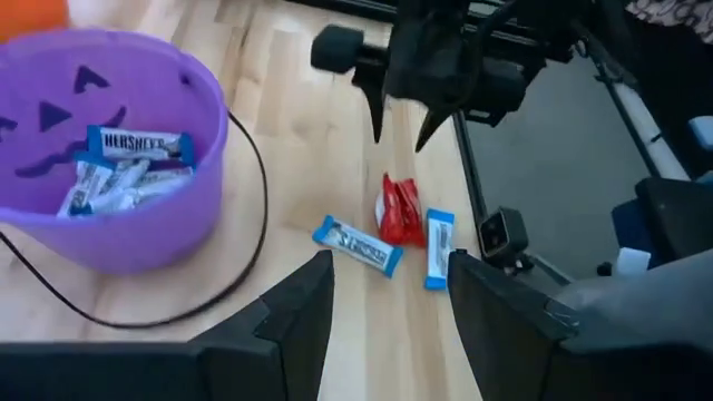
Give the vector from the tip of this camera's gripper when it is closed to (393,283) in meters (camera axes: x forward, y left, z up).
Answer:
(0.265, -0.025, -0.063)

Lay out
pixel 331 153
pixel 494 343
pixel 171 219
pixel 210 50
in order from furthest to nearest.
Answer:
pixel 210 50 > pixel 331 153 > pixel 171 219 > pixel 494 343

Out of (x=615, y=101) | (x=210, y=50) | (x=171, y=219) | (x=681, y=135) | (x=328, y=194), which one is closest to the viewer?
(x=171, y=219)

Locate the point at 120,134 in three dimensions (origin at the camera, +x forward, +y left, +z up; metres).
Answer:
(0.341, 0.228, 0.067)

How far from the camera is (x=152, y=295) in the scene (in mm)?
315

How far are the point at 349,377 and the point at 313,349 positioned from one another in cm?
26.7

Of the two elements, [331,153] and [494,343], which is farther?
[331,153]

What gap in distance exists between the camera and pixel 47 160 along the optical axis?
0.312 m

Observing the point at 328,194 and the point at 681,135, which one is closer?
the point at 328,194

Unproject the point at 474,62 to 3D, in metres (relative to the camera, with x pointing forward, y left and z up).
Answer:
(0.271, -0.086, 0.106)

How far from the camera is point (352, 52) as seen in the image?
0.309 meters

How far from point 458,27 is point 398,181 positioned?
20.2 centimetres

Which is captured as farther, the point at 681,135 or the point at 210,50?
the point at 681,135

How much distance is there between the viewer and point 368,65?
0.316m

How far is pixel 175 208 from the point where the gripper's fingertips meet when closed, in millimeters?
190

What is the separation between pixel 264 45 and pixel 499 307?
21.44 inches

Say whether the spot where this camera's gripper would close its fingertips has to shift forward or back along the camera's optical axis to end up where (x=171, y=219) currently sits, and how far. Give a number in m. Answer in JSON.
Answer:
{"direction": "forward", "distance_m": 0.141}

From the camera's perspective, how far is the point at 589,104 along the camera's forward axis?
216.4 cm

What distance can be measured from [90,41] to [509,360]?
0.365m

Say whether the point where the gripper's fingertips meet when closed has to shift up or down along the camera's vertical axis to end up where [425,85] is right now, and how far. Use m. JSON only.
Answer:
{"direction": "up", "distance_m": 0.108}

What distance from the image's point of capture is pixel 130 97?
1.089 feet

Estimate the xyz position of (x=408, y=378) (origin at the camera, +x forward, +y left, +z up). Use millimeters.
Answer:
(329, -45, -160)

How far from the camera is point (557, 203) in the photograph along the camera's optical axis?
5.443 feet

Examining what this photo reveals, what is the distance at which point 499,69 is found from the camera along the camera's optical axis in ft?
0.999

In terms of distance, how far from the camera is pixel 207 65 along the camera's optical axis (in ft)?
1.565

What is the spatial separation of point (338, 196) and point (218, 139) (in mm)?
181

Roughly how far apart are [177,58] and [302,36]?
0.300 metres
